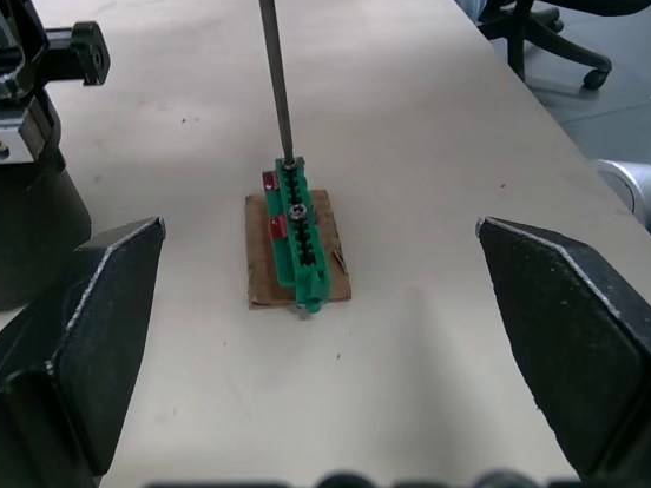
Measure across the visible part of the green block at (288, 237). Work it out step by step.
Real size ≈ 1.4 cm
Edge pixels: (272, 241), (317, 231)
Apparent size = √((317 - 272)² + (241 - 231)²) = 46 px
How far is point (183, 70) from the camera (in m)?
0.210
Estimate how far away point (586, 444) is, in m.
0.066
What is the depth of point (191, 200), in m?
0.157
